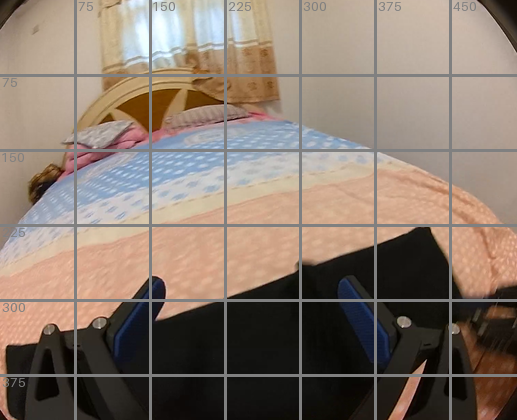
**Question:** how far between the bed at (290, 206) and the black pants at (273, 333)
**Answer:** ~228mm.

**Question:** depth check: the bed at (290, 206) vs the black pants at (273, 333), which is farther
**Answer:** The bed.

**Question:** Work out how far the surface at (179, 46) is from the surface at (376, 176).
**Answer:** ~1726mm.

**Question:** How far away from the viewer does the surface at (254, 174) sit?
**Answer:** ~510mm.

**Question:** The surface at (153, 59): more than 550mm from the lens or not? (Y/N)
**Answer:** Y.

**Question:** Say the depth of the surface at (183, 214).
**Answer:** ~377mm.

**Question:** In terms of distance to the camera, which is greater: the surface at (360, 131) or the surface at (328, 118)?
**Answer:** The surface at (328, 118).

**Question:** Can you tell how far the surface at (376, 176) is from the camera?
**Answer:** ~446mm.

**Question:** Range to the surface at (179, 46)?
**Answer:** ~1238mm.

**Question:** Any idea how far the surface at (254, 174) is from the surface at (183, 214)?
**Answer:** ~208mm.

